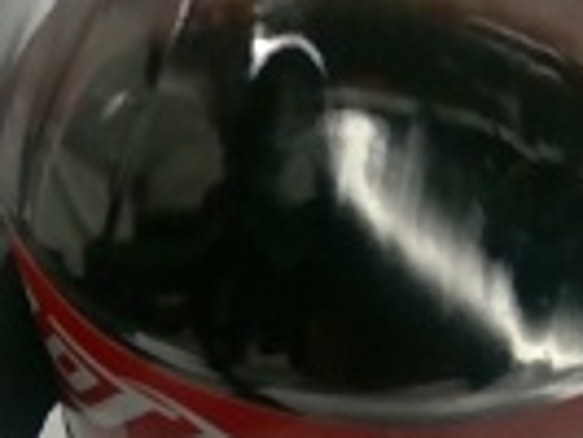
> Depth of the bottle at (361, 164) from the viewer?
64 mm
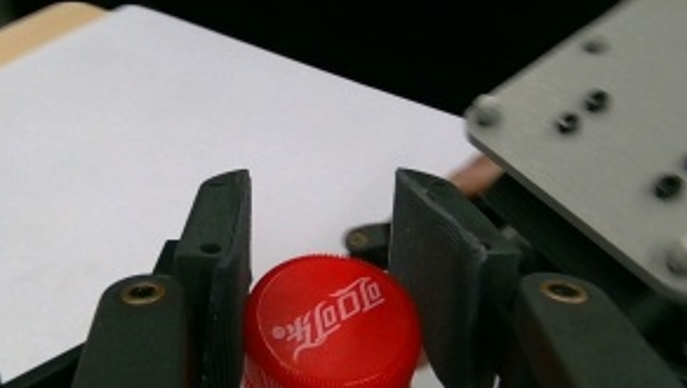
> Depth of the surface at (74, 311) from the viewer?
292 mm
